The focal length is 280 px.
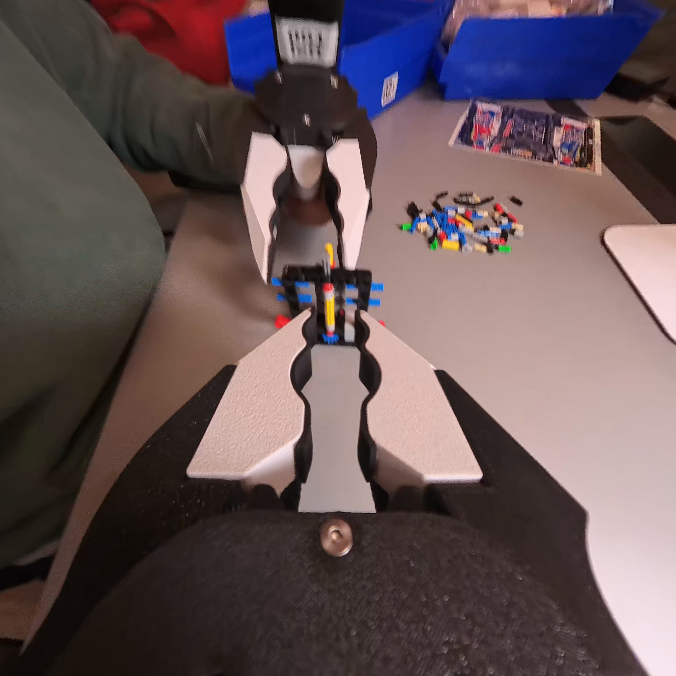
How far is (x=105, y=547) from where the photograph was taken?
5.1 centimetres

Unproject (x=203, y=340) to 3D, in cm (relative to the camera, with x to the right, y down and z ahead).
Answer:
(-12.0, 0.3, 25.2)

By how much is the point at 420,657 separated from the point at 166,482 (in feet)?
0.18

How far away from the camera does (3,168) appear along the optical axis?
6.68 inches

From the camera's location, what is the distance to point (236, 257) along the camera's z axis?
12.00 inches

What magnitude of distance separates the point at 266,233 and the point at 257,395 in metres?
0.13

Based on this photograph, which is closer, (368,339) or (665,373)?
(368,339)

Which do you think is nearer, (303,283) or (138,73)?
(303,283)

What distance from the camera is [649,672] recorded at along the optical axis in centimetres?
14.8

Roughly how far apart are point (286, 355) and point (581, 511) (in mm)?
222

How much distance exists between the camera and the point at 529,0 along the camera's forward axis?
1.471ft

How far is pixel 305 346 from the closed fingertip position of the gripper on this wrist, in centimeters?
5.2

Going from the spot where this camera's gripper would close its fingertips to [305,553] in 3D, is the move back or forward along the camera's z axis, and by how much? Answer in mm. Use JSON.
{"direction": "back", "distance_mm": 105}

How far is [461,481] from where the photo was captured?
0.205ft

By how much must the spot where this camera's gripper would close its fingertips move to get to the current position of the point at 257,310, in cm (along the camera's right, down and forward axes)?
(-7.7, -1.2, 11.6)

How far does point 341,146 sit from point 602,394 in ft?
0.90

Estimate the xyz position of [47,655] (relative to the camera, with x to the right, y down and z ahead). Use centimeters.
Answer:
(-4.1, 4.5, 4.0)

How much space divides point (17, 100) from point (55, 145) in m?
0.03

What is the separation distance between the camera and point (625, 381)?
0.23 metres

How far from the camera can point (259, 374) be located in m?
0.09

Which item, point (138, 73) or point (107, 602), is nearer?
point (107, 602)

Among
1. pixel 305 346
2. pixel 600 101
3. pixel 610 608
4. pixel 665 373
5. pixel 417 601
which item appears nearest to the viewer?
pixel 417 601

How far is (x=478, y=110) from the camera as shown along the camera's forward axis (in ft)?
1.55

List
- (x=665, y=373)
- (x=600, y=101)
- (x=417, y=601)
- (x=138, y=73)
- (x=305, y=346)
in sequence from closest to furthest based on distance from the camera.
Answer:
(x=417, y=601) < (x=305, y=346) < (x=665, y=373) < (x=138, y=73) < (x=600, y=101)

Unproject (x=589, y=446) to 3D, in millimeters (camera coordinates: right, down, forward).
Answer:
(181, 78, 204)

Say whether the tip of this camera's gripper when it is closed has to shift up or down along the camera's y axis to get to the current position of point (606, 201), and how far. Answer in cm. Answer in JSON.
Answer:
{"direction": "up", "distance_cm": 15.3}

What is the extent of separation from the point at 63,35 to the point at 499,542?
0.46 m
